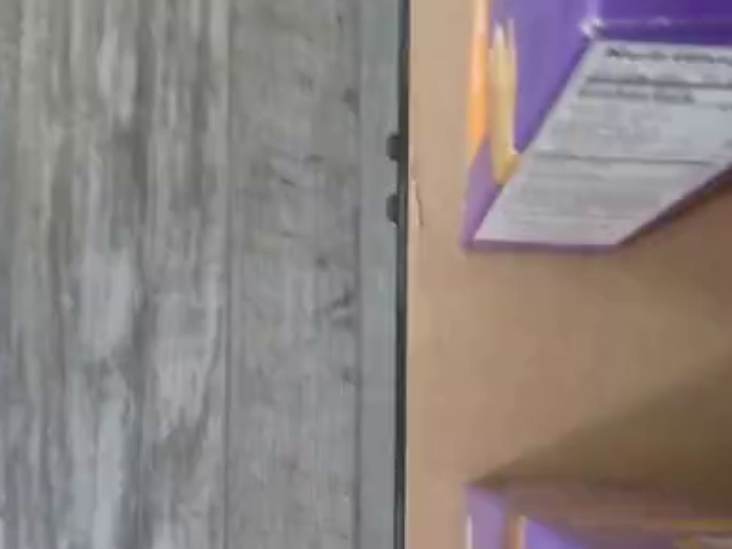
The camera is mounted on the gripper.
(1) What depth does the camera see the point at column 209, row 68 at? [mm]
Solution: 425mm
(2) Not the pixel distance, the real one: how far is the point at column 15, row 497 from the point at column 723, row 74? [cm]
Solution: 31.4cm
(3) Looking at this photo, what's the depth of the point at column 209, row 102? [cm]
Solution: 42.4cm
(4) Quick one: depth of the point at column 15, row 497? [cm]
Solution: 40.5cm
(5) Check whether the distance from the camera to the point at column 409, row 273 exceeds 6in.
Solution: yes
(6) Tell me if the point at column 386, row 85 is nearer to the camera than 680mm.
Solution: yes
